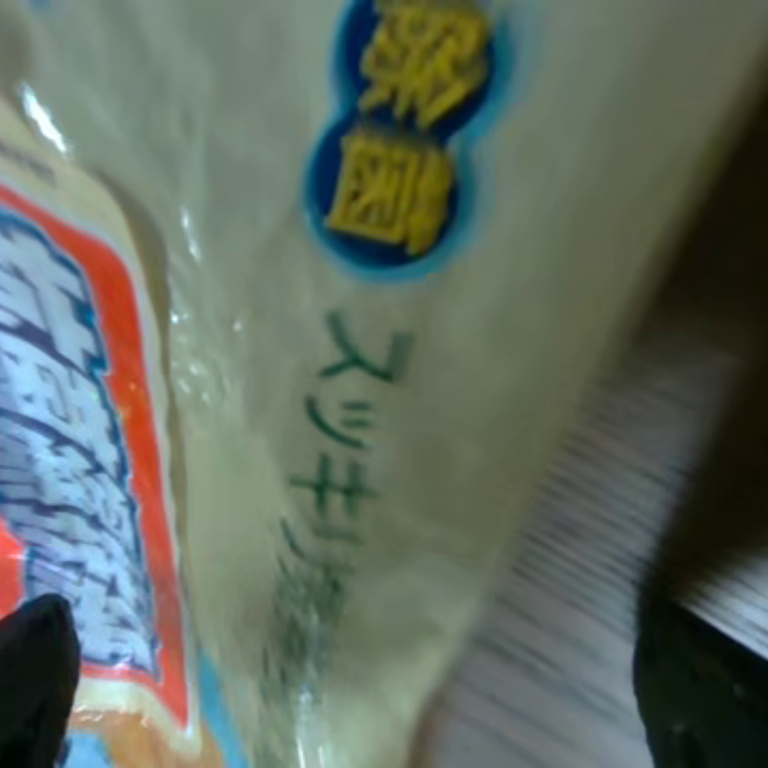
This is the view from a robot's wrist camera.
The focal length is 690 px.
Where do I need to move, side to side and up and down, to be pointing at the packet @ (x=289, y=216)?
left 9 millimetres, up 51 millimetres

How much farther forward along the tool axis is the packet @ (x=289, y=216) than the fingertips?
about 29 millimetres

